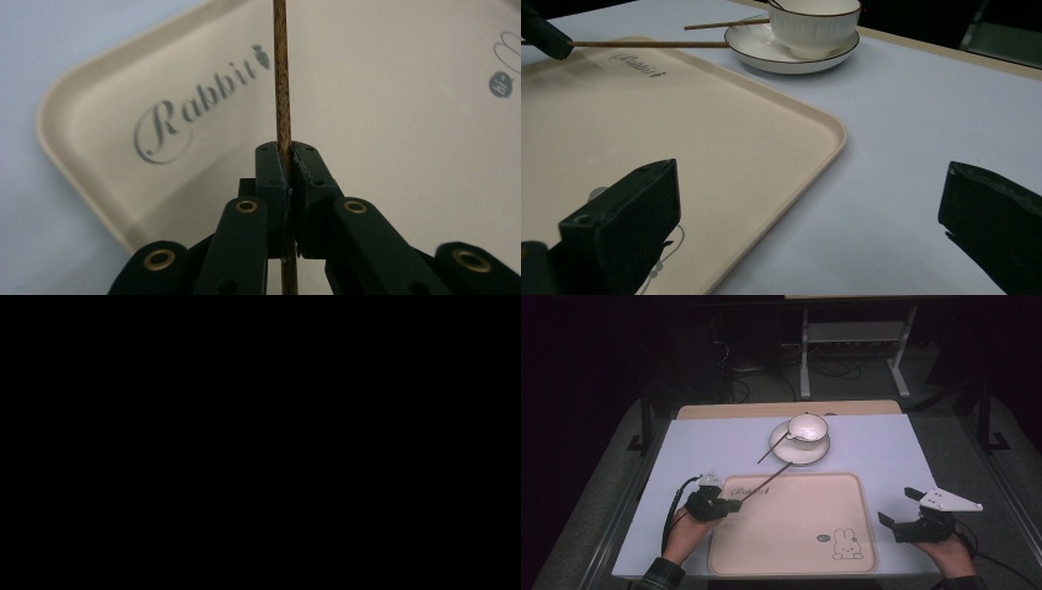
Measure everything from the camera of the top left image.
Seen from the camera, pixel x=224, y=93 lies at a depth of 16.4 centimeters.
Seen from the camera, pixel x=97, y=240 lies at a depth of 12.2 centimeters.
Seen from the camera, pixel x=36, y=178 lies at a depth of 12.7 centimeters.
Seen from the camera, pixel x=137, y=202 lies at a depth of 13.1 centimeters.
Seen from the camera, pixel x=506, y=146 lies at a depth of 18.8 centimeters.
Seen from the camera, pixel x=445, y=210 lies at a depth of 15.9 centimeters.
